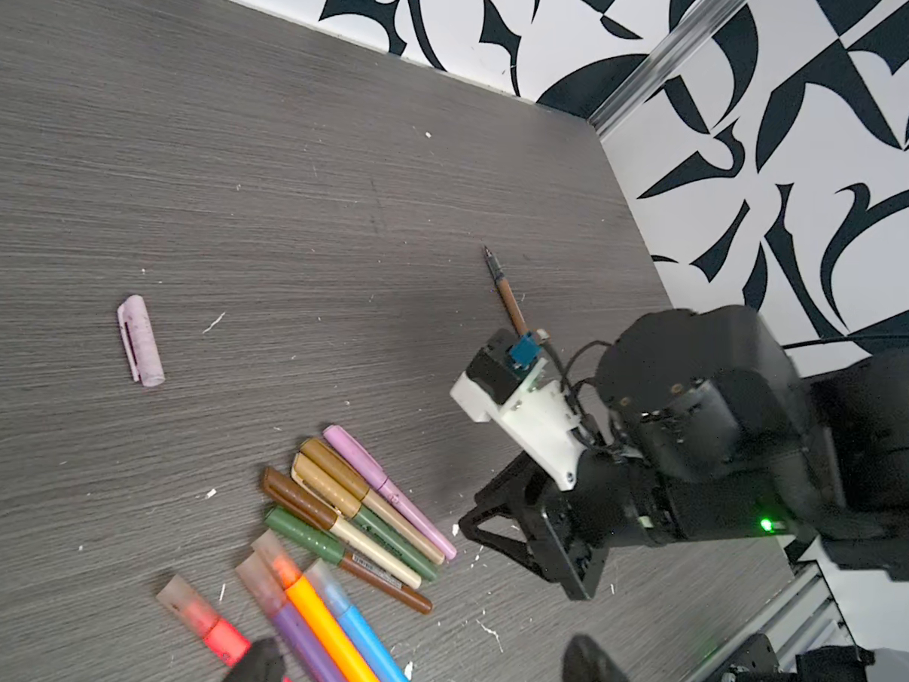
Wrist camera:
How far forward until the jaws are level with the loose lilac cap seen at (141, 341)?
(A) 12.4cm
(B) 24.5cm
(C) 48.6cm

B

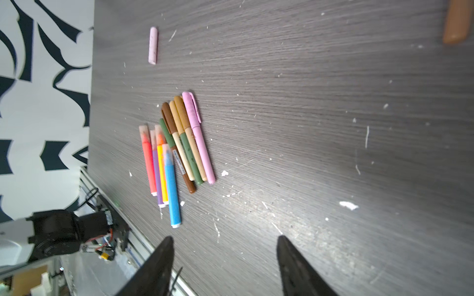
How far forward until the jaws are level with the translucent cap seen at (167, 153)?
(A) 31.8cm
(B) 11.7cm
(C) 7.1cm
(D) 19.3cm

D

